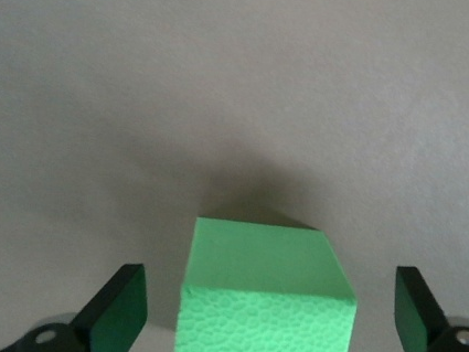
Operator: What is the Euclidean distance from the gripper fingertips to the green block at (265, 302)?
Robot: around 0.027 m
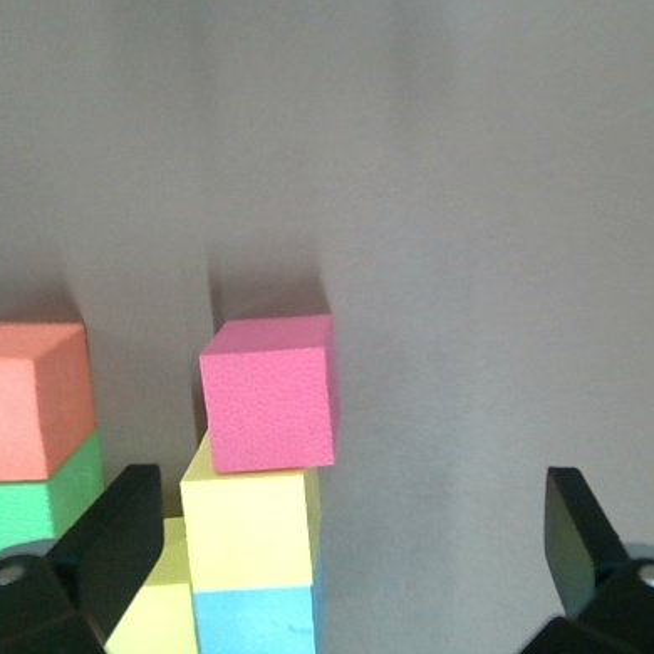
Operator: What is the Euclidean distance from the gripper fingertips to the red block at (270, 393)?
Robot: around 0.137 m
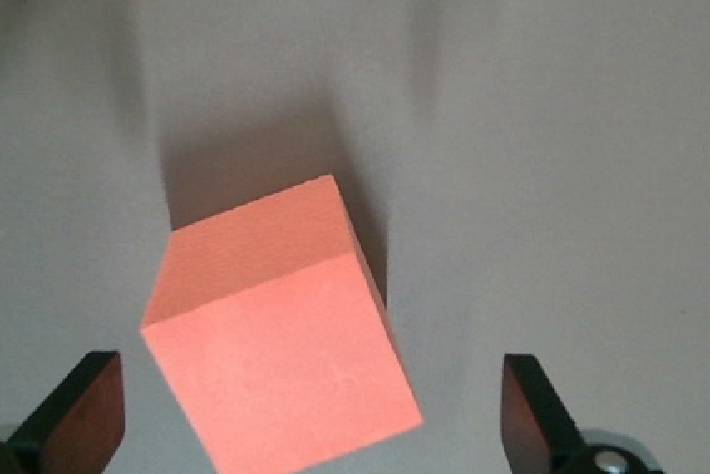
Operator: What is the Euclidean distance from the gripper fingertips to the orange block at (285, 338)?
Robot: around 0.016 m
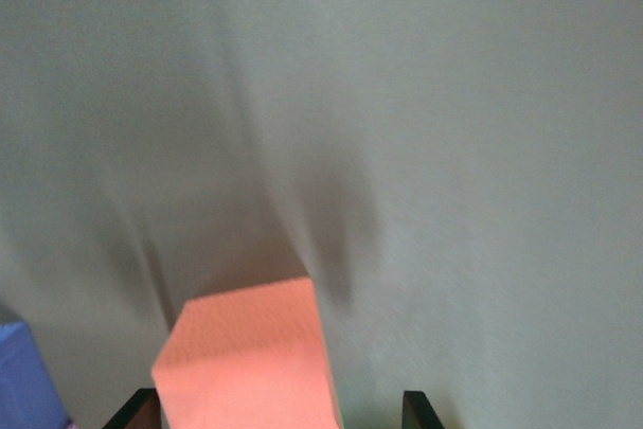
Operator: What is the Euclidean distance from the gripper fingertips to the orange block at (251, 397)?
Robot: around 0.034 m
